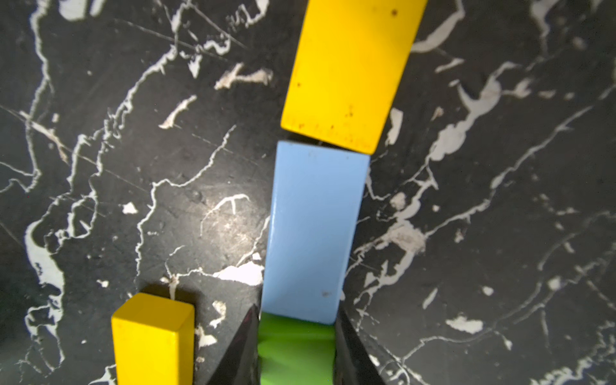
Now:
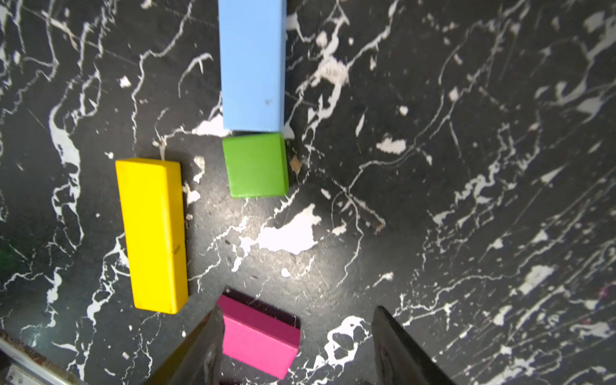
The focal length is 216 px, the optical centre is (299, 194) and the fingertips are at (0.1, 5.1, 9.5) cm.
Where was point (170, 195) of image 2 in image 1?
[180, 361]
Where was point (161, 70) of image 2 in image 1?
[179, 203]
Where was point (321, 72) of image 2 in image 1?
[391, 236]
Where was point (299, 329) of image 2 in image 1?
out of view
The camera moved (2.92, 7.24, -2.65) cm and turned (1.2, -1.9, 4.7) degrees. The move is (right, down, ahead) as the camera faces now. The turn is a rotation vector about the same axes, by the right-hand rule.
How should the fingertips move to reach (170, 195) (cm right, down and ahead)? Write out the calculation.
Match in image 1: (180, 361)
Lens distortion: small
Without the rotation = (180, 361) rotated by (-1.2, 1.9, -4.7) degrees = (201, 374)
Shift in y = 374 - 195 = 179 px
Pixels from centre = 374 - 194 = 180 px
Depth = (focal length * move down - pixels from centre * move ahead) / shift = (216 * 7.24 - 180 * (-2.65)) / 179 = (1563.84 - (-477)) / 179 = 2040.84 / 179 = 11.4 cm
Right of the camera = (x - centre x) * depth / focal length = (170 - 299) * 11.4 / 216 = -6.8 cm
Down from the camera = (y - centre y) * depth / focal length = (195 - 194) * 11.4 / 216 = 0.1 cm
From the fingertips = (right, down, depth) - fingertips = (-6.8, 0.1, 11.4) - (0.1, 5.1, 9.5) = (-6.9, -5.0, 1.9) cm
If I closed now, would that point be between the fingertips? no
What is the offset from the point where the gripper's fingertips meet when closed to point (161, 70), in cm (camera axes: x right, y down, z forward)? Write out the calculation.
Match in image 1: (179, 203)
Lens distortion: small
Without the rotation = (179, 203) rotated by (-1.2, 1.9, -4.7) degrees = (189, 217)
Shift in y = 217 - 70 = 147 px
Pixels from centre = 217 - 194 = 23 px
Depth = (focal length * move down - pixels from centre * move ahead) / shift = (216 * 7.24 - 23 * (-2.65)) / 147 = (1563.84 - (-60.95)) / 147 = 1624.79 / 147 = 11.1 cm
Right of the camera ~ -7.1 cm
Down from the camera ~ -6.0 cm
From the fingertips = (right, down, depth) - fingertips = (-7.1, -6.0, 11.1) - (0.1, 5.1, 9.5) = (-7.2, -11.1, 1.6) cm
If I closed now, would that point be between the fingertips? no
